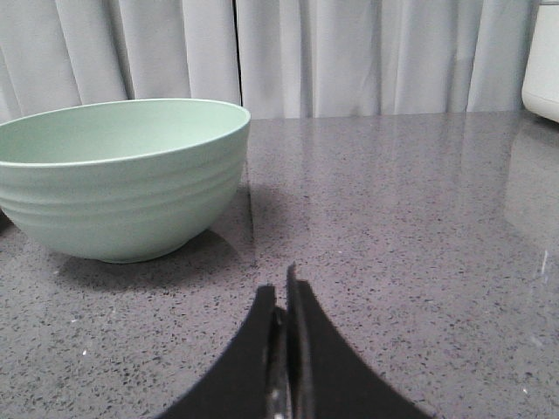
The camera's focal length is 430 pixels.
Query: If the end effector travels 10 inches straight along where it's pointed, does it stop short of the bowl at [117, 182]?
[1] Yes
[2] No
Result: 2
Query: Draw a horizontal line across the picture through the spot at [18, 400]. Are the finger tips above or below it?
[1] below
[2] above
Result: 2
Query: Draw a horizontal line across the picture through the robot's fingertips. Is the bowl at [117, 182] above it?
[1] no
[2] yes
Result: 2
